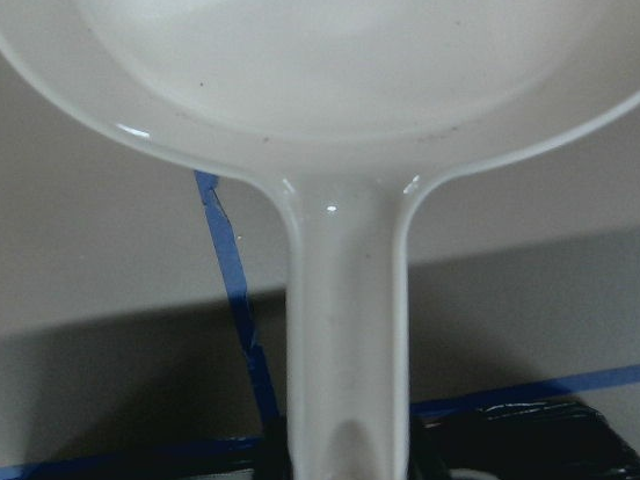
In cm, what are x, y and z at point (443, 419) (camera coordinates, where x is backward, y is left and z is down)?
(-25.9, -5.9, 8.6)

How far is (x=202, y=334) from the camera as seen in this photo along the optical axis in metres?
0.250

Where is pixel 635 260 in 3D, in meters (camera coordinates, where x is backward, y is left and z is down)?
(-0.240, -0.139, 0.009)

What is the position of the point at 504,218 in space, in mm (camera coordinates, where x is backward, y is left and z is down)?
(-235, -79, -9)

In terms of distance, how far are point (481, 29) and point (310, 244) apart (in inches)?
4.10

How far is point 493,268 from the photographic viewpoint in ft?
0.791

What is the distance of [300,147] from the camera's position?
18.0 centimetres

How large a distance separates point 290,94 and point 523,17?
83 millimetres

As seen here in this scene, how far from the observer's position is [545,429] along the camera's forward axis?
0.240 meters

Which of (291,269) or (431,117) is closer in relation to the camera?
(291,269)

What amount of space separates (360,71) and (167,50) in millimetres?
67

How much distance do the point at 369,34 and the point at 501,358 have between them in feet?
0.520

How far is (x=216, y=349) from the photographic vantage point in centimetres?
25.2

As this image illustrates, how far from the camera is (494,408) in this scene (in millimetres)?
258

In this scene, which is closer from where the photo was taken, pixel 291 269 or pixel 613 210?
pixel 291 269

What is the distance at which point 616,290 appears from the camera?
0.245 meters

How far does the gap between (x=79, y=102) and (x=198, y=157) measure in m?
0.038

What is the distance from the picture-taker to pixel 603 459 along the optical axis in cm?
21.6

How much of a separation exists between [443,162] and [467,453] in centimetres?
13.4

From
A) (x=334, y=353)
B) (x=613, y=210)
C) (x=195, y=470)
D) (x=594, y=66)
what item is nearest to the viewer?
(x=334, y=353)

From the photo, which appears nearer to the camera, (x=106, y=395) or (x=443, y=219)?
(x=443, y=219)

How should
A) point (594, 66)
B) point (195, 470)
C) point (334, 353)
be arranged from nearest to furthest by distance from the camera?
point (334, 353) → point (594, 66) → point (195, 470)

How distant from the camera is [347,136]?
18.7cm
